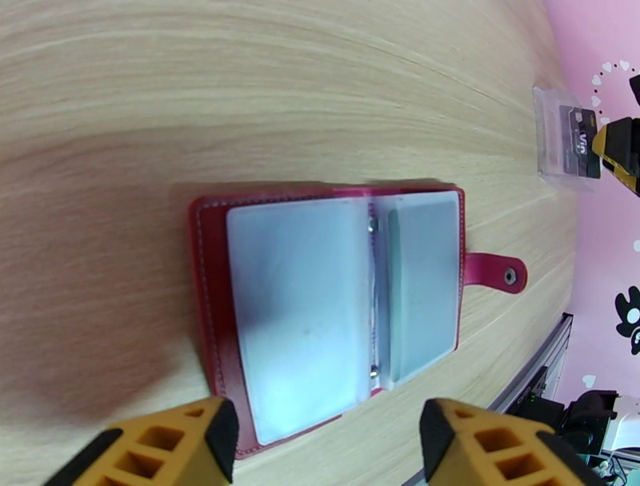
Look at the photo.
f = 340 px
Measure the straight-line distance from pixel (x=438, y=393) to pixel (x=441, y=67).
1. 29.9 in
2. 4.5 in
3. 15.9 in
4. 8.5 in
4. 8.5 in
Measure the straight-line distance from pixel (x=322, y=64) to pixel (x=450, y=210).
1. 2.4 in
2. 3.8 in
2. 3.8 in
Measure the straight-line distance from pixel (x=219, y=53) to pixel (x=122, y=51).
1. 0.8 in
2. 0.4 in
3. 1.4 in
4. 2.5 in
3. 1.4 in
Give me the depth of pixel (x=219, y=53).
1. 3.9 in
2. 7.6 in
3. 2.0 in
4. 14.9 in
1. 3.9 in
